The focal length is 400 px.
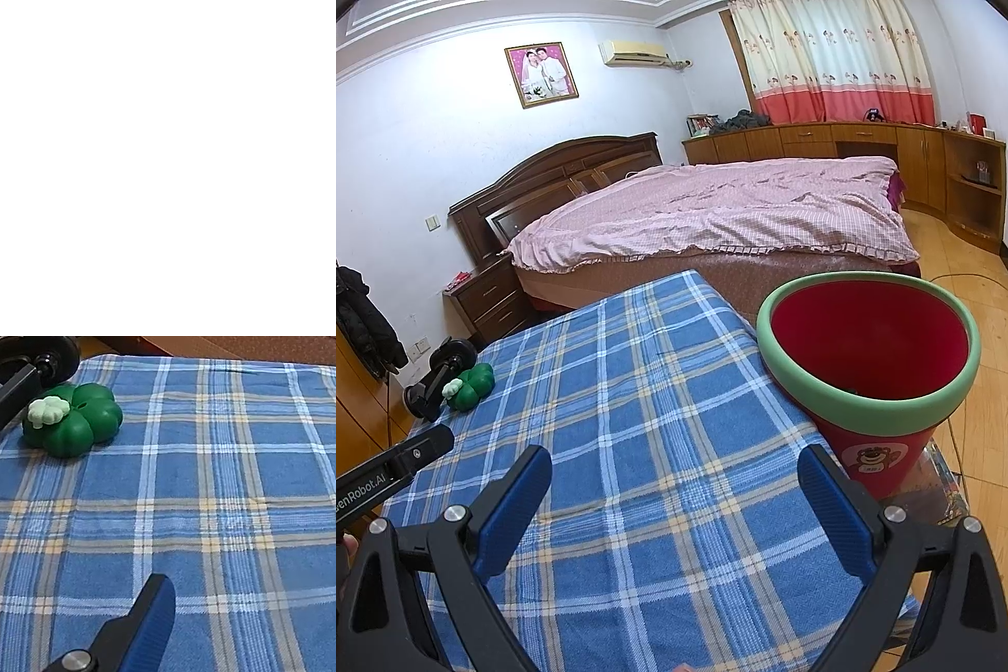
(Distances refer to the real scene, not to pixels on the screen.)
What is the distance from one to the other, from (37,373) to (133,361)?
0.429 feet

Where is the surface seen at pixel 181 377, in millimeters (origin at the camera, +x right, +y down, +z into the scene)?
(11, -142, 432)

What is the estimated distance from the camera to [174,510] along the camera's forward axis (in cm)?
29.8

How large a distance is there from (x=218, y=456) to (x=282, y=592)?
139mm

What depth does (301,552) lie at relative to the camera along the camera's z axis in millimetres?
266

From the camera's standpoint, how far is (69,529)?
0.948 ft

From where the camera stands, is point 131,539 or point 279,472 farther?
point 279,472

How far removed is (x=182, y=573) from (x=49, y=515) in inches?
4.49

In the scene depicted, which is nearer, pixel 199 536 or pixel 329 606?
pixel 329 606

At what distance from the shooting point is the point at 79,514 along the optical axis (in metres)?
0.299

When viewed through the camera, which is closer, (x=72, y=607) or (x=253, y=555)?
(x=72, y=607)

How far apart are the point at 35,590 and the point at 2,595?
0.025 meters

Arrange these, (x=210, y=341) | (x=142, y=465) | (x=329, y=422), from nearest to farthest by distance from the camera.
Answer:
(x=142, y=465) < (x=329, y=422) < (x=210, y=341)

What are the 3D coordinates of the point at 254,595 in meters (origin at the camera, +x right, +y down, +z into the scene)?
(0.054, 0.059, 0.246)

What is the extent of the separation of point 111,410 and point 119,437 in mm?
26

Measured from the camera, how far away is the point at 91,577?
0.857 ft

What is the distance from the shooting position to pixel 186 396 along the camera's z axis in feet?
1.328

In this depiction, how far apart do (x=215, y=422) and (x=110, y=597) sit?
7.98 inches

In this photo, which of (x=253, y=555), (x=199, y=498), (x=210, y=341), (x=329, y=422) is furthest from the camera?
(x=210, y=341)

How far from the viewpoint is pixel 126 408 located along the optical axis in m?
0.393

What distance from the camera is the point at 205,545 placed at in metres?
0.275

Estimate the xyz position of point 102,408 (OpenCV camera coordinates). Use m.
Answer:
(-0.062, -0.084, 0.349)

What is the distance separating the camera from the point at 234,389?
41.2 centimetres
